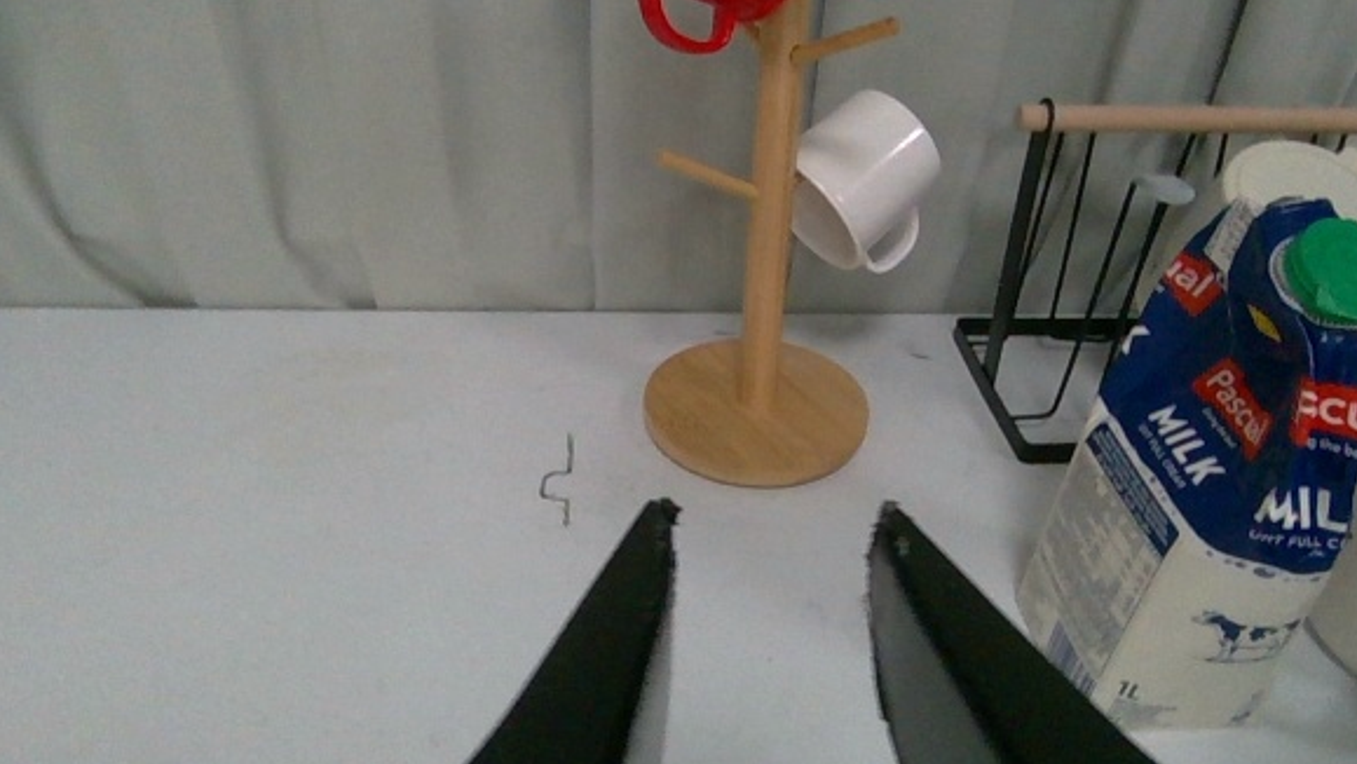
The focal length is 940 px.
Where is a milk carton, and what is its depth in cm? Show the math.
Position in the image: (1210, 465)
Edges: (1099, 386), (1355, 491)
Size in pixels = √((1355 - 1099)² + (491 - 386)²) = 277 px
Real size ≈ 9.7 cm
Distance = focal length × real size / size in pixels = 940 × 9.7 / 277 = 32.9 cm
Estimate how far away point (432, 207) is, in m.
0.554
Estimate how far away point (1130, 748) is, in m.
0.067
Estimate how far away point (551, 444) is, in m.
0.506
